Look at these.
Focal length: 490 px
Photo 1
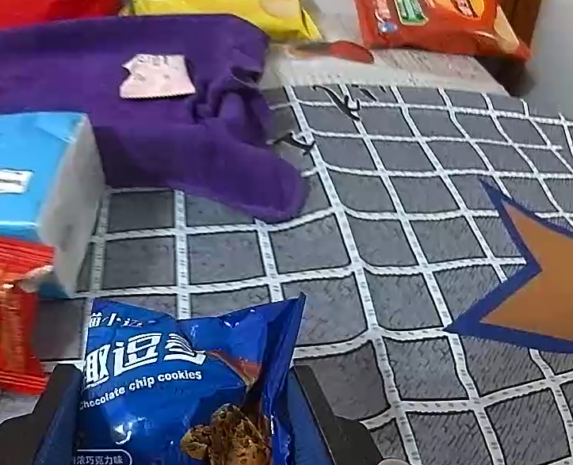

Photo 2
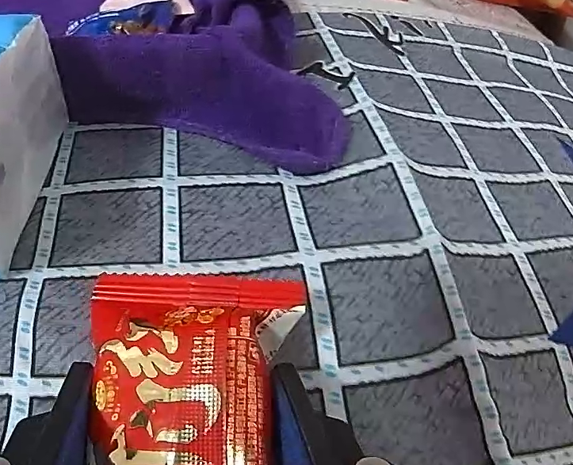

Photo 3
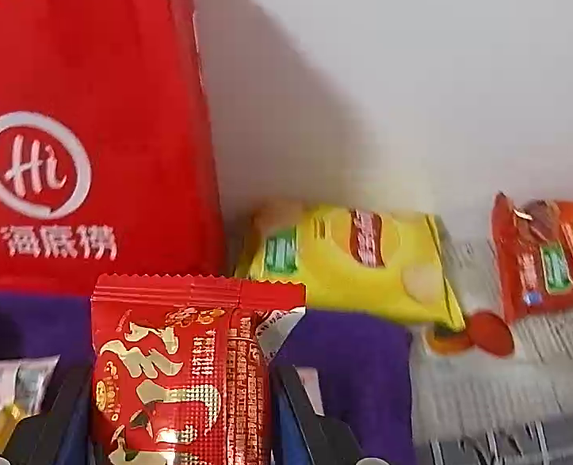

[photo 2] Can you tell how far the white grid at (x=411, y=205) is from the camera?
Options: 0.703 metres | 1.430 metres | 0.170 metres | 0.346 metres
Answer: 0.170 metres
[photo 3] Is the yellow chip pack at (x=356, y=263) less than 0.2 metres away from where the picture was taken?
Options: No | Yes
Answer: No
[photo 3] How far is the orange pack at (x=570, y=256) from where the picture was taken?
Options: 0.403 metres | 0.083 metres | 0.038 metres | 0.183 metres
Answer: 0.403 metres
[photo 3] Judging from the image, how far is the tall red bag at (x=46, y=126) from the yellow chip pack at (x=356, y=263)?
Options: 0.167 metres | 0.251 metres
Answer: 0.251 metres
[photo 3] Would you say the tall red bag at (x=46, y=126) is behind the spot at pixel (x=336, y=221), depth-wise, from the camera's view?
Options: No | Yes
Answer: No
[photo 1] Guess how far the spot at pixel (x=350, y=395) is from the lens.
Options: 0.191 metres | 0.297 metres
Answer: 0.191 metres
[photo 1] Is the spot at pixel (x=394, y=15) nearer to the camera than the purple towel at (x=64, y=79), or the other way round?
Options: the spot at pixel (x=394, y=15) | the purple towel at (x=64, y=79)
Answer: the purple towel at (x=64, y=79)
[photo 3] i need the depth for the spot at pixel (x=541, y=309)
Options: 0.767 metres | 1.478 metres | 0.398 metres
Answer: 0.398 metres
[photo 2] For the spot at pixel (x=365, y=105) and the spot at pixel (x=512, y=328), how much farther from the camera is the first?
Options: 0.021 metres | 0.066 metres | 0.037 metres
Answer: 0.066 metres
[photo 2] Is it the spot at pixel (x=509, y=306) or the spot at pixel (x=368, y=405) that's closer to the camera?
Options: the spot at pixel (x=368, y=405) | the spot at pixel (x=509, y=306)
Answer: the spot at pixel (x=368, y=405)
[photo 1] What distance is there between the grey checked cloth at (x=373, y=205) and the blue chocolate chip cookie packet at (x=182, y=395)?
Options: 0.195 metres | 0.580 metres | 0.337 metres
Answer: 0.195 metres
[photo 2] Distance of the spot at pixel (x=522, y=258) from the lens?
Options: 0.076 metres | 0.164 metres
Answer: 0.164 metres
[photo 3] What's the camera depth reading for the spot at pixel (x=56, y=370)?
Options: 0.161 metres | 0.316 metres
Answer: 0.316 metres
